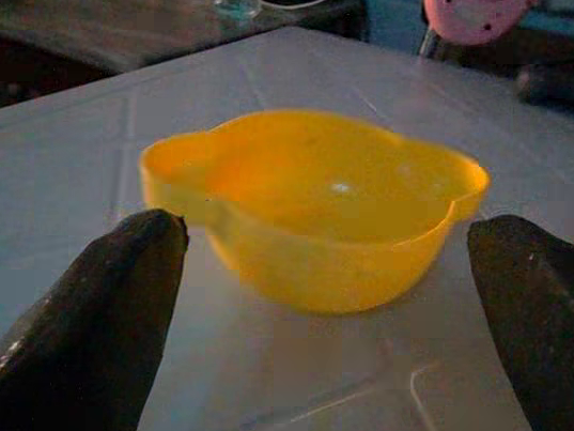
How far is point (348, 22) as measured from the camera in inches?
32.70

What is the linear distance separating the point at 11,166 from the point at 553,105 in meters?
0.494

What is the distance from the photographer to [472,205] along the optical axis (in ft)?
0.541

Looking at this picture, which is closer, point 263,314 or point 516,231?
point 516,231

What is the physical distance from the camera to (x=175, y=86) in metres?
0.369

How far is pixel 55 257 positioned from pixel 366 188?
0.144m

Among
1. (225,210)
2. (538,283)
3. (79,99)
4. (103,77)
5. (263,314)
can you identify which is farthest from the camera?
(103,77)

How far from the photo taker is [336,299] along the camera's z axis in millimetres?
153

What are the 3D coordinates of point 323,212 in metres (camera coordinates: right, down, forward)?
(0.019, -0.002, 0.225)

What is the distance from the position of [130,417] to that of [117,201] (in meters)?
0.161

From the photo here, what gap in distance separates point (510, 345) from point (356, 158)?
148 millimetres

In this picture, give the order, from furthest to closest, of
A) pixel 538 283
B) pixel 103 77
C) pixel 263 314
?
pixel 103 77, pixel 263 314, pixel 538 283

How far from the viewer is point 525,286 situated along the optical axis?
0.075 metres

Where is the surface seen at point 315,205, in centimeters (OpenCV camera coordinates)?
(1.5, -0.5, 22.7)

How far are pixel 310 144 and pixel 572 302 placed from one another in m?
0.163

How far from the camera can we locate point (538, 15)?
49.0cm

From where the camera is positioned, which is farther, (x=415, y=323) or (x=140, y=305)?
(x=415, y=323)

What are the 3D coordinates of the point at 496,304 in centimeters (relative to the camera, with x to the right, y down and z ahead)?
(4.2, 1.8, 8.6)

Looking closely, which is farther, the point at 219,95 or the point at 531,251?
the point at 219,95

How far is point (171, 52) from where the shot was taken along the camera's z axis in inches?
17.49

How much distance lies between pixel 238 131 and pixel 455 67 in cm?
44.4

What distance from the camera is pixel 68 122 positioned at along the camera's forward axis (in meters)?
0.286

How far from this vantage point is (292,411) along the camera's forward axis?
137mm
